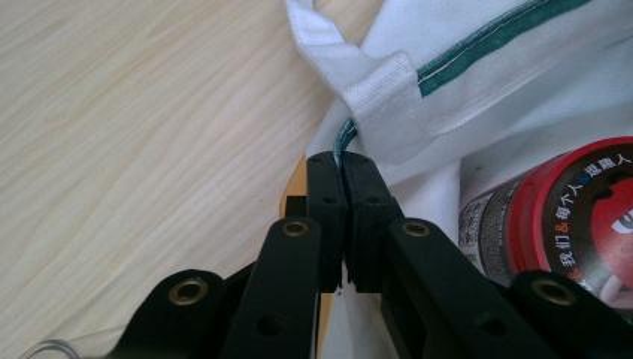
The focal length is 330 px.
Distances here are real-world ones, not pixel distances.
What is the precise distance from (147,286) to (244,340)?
15.3 centimetres

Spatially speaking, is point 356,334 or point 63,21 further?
point 63,21

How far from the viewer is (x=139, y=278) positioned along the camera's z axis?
175mm

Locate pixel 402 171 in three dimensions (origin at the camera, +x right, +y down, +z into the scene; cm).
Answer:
(3.9, -0.4, 14.9)

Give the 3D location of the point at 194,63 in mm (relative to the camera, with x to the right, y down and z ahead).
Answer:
(-78, -74, 206)

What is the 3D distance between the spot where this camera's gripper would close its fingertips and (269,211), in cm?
7.4

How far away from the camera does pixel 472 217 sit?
0.454ft

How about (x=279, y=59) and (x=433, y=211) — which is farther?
(x=279, y=59)

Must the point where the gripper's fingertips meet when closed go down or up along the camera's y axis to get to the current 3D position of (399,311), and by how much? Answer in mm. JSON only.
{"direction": "down", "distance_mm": 23}

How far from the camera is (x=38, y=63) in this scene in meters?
0.22

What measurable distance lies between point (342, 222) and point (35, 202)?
0.21 m

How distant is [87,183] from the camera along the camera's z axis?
192 mm

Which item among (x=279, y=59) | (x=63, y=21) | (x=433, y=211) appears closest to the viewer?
(x=433, y=211)

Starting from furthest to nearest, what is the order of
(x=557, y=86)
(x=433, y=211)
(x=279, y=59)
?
1. (x=279, y=59)
2. (x=557, y=86)
3. (x=433, y=211)

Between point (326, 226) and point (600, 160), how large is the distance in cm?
8.5

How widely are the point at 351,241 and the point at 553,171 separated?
6.7 centimetres

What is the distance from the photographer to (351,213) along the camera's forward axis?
8.4 centimetres

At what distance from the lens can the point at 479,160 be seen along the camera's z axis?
0.17 meters

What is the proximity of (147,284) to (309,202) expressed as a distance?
0.448 feet

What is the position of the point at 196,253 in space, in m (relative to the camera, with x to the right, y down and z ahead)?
(-0.065, 0.040, 0.175)

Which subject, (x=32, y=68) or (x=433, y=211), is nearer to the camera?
(x=433, y=211)

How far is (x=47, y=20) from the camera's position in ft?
0.74

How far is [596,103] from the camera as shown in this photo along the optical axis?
169 mm

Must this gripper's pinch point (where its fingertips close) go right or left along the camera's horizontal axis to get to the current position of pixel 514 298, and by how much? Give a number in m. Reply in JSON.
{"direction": "right", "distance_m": 0.027}

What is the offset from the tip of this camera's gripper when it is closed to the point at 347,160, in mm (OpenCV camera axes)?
(1, -14, -4)

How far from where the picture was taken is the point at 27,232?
0.19 metres

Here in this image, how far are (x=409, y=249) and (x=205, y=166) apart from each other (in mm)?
148
